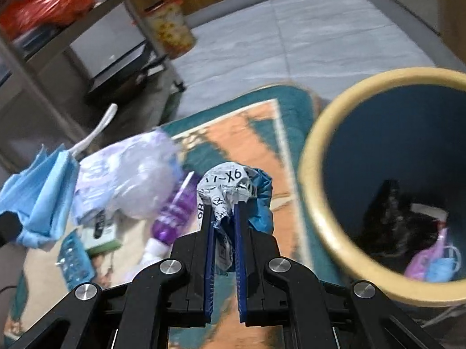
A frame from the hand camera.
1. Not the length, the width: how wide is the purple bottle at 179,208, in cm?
around 3.2 cm
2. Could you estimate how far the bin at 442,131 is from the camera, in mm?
around 272 mm
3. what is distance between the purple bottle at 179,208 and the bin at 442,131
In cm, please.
around 33.9 cm
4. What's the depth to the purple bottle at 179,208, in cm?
around 28.9 cm
